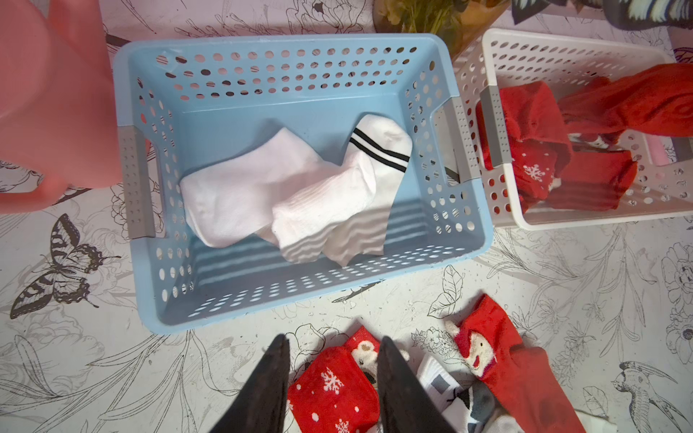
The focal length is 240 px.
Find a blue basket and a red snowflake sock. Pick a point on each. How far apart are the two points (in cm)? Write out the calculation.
Blue basket: pixel (262, 40), depth ~ 21.0 cm
Red snowflake sock: pixel (334, 390), depth ~ 23.7 cm
Difference in the image plane ~ 30.9 cm
Depth difference = 23.7 - 21.0 = 2.7 cm
Straight-line distance = sqrt(difference in the image plane**2 + depth difference**2) = sqrt(30.9**2 + 2.7**2) = 31.0 cm
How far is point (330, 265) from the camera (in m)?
0.269
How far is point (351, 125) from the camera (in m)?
0.302
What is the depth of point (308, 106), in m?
0.295
